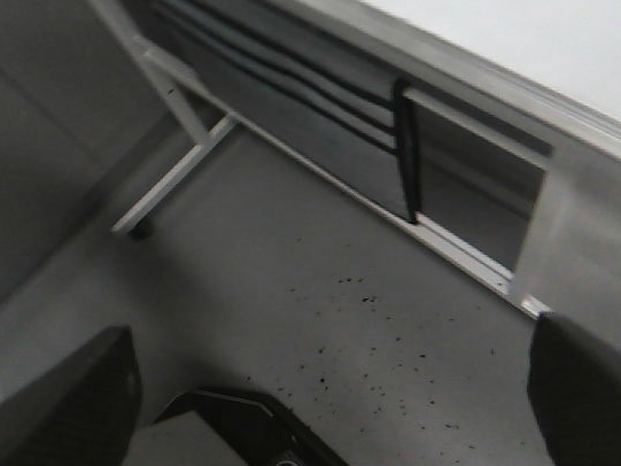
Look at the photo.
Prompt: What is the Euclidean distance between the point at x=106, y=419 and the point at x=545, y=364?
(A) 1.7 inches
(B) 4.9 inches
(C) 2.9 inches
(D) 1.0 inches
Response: C

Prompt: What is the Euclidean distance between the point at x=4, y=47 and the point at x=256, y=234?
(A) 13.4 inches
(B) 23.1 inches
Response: B

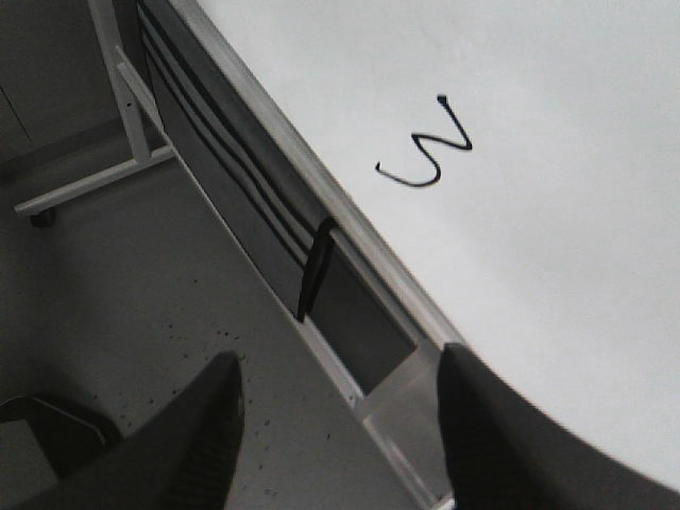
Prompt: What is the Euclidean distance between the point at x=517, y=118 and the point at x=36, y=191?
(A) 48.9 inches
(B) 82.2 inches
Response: A

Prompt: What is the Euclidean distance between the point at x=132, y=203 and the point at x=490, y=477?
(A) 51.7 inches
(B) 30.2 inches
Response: A

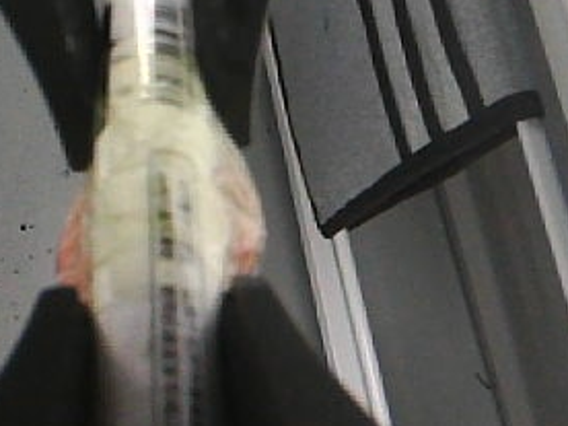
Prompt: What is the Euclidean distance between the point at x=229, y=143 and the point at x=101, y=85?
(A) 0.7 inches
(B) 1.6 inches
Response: A

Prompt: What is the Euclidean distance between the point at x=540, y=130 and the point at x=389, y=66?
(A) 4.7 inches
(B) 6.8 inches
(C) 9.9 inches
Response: A

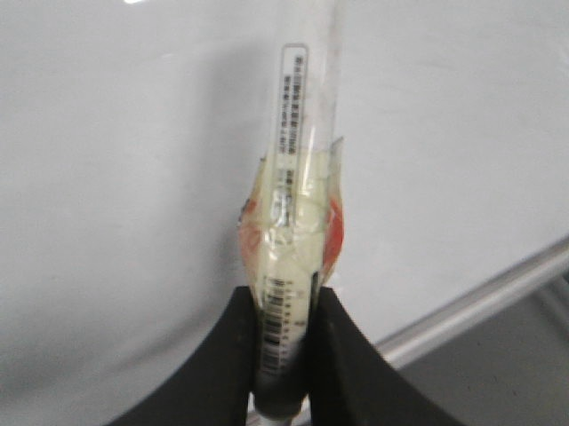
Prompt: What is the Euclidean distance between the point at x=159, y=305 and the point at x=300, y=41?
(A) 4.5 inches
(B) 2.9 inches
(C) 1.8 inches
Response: A

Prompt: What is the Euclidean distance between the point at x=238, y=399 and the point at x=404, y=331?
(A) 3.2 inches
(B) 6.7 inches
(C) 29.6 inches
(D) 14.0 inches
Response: B

